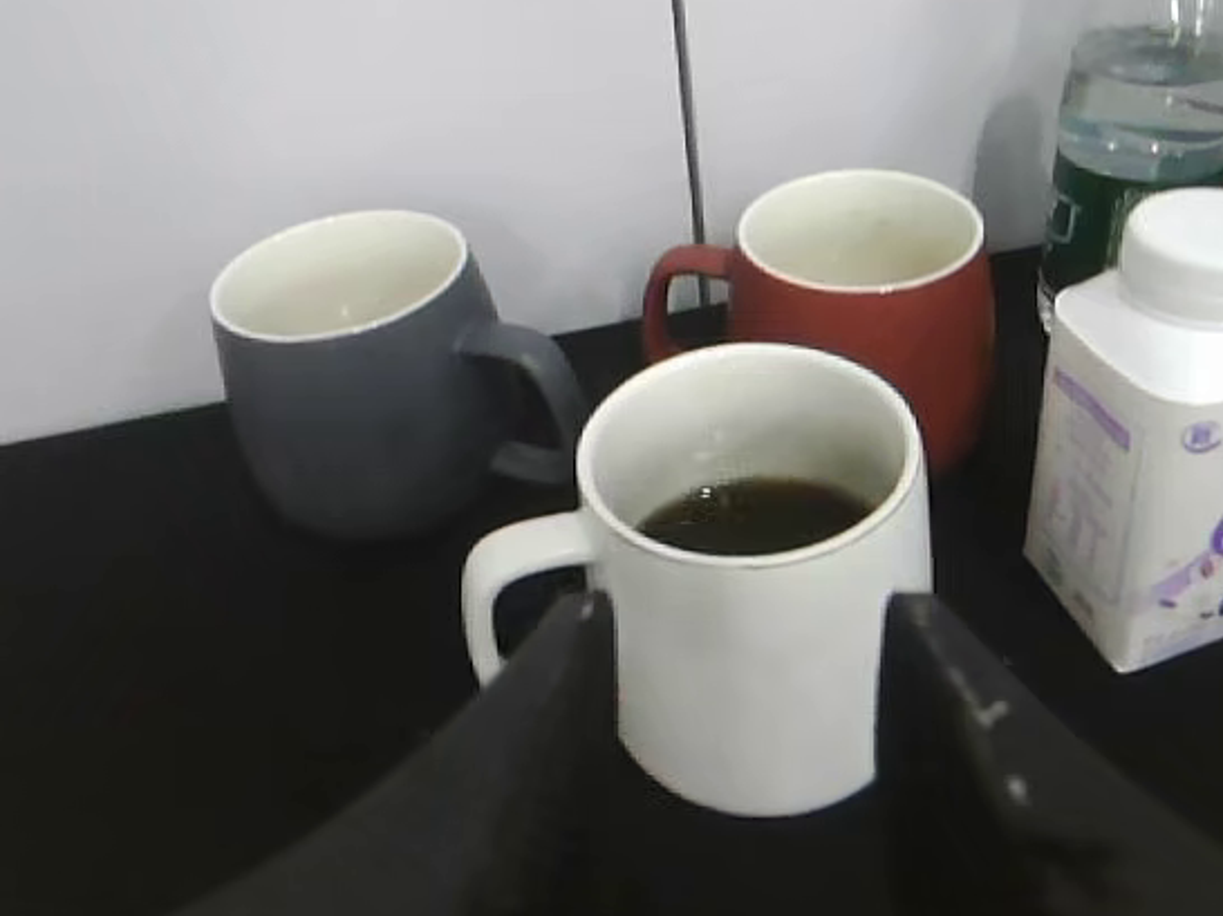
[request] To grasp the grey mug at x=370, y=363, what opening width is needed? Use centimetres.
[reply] roughly 9.1 centimetres
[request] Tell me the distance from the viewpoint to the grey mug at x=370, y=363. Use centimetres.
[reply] roughly 32.0 centimetres
